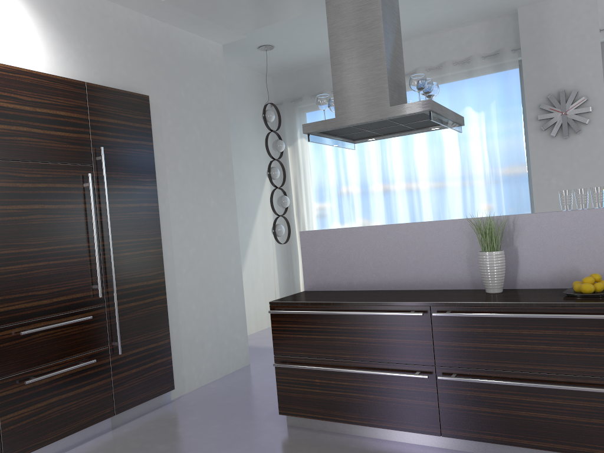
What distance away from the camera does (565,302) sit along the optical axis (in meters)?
2.60

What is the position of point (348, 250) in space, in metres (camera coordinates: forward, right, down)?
(3.71, 0.33, 0.17)

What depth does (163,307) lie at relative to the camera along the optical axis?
166 inches

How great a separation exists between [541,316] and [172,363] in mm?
2936

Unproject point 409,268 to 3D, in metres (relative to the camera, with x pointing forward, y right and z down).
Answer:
(3.49, 0.71, 0.28)

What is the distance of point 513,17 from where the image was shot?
19.3 feet

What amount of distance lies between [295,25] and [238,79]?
145 cm

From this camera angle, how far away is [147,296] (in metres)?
4.08

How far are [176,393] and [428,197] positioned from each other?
370 cm

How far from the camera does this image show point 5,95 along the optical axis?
3224mm

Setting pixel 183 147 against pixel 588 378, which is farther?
pixel 183 147

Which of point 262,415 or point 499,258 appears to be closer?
point 499,258

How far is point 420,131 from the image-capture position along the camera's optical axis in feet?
14.1

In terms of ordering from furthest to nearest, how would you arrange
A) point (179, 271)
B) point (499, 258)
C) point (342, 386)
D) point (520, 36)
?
1. point (520, 36)
2. point (179, 271)
3. point (342, 386)
4. point (499, 258)

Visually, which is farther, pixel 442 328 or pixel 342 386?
pixel 342 386

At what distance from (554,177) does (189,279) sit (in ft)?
13.0

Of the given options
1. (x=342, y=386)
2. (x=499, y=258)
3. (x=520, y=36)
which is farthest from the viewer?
(x=520, y=36)

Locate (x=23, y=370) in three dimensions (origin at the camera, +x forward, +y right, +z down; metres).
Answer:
(3.20, -1.70, 0.88)

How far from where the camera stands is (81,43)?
380 cm

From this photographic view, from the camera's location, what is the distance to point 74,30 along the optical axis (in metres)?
3.76

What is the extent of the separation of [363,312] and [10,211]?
2232 mm

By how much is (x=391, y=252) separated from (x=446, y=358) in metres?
0.87

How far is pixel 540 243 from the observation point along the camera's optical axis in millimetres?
3078
